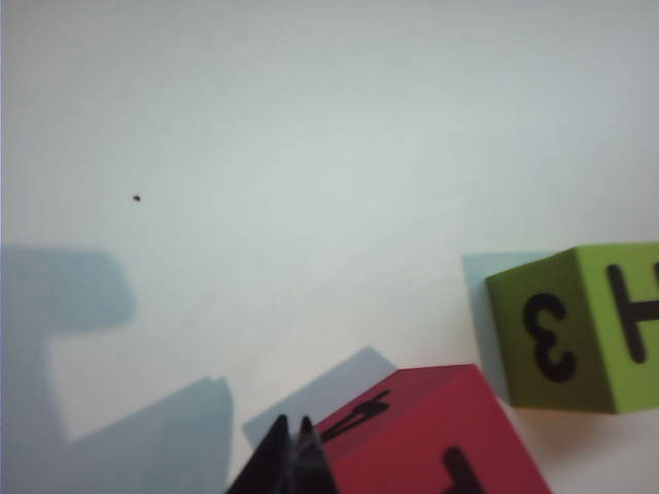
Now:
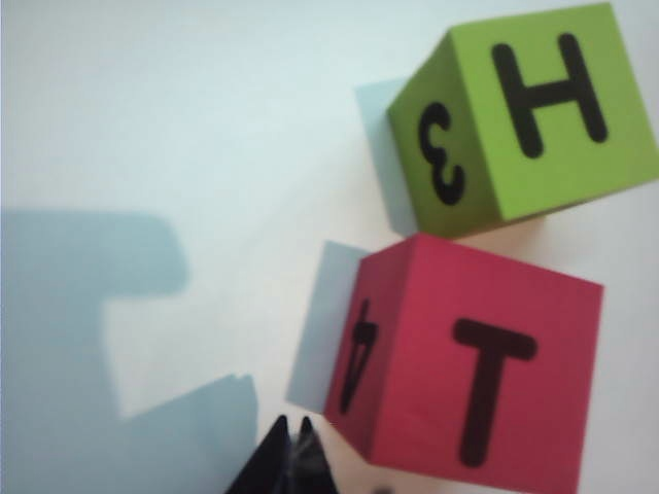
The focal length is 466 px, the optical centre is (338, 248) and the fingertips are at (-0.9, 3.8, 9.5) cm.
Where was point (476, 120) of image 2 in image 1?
[595, 324]
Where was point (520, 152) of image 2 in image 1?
[629, 357]
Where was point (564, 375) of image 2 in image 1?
out of view
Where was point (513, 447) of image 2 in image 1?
out of view
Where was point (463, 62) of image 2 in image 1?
[586, 274]
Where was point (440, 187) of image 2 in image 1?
[543, 363]
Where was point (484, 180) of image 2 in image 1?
[599, 375]
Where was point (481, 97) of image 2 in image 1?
[599, 305]
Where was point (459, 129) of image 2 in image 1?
[575, 323]
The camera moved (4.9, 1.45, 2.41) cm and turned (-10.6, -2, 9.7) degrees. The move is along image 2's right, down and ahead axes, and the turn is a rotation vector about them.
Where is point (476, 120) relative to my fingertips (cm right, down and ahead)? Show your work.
In image 1: (595, 324)
Lens distortion: small
With the camera's turn undone = (595, 324) rotated by (10.6, 2, -9.7) degrees = (617, 192)
Disparity in x = 617 - 476 = 141 px
Pixels from centre = 617 - 338 = 279 px
Depth = (focal length * move right - pixels from centre * move ahead) / disparity = (466 * 4.9 - 279 * 2.41) / 141 = (2283.4 - 672.39) / 141 = 1611.01 / 141 = 11.4 cm
Right of the camera = (x - centre x) * depth / focal length = (476 - 338) * 11.4 / 466 = 3.4 cm
Down from the camera = (y - centre y) * depth / focal length = (120 - 248) * 11.4 / 466 = -3.1 cm
Offset = (right, down, depth) - fingertips = (3.4, -3.1, 11.4) - (-0.9, 3.8, 9.5) = (4.3, -6.9, 1.9) cm
Is that point where the fingertips would close? no
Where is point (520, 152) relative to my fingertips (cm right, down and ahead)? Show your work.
In image 1: (629, 357)
Lens distortion: small
With the camera's turn undone = (629, 357) rotated by (10.6, 2, -9.7) degrees = (654, 219)
Disparity in x = 654 - 520 = 134 px
Pixels from centre = 654 - 338 = 316 px
Depth = (focal length * move right - pixels from centre * move ahead) / disparity = (466 * 4.9 - 316 * 2.41) / 134 = (2283.4 - 761.56) / 134 = 1521.84 / 134 = 11.4 cm
Right of the camera = (x - centre x) * depth / focal length = (520 - 338) * 11.4 / 466 = 4.5 cm
Down from the camera = (y - centre y) * depth / focal length = (152 - 248) * 11.4 / 466 = -2.3 cm
Offset = (right, down, depth) - fingertips = (4.5, -2.3, 11.4) - (-0.9, 3.8, 9.5) = (5.4, -6.1, 1.9) cm
Is that point where the fingertips would close? no
